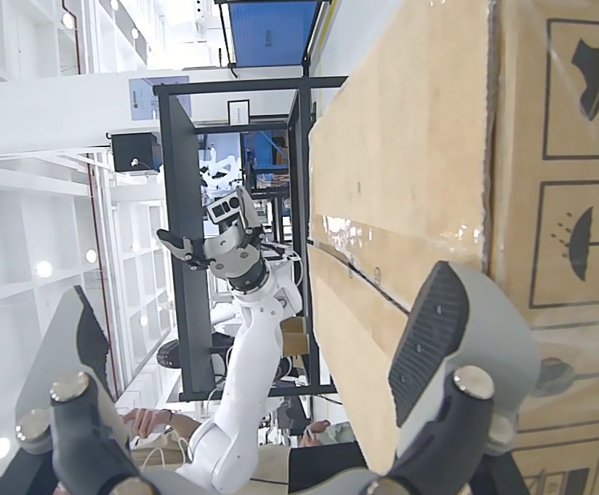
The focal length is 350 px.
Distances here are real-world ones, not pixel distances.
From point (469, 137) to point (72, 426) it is 12 centimeters.
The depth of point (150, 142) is 293 centimeters.
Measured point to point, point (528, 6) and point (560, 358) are 9 centimeters apart.
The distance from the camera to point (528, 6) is 8 centimeters.
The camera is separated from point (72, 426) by 6 centimeters.
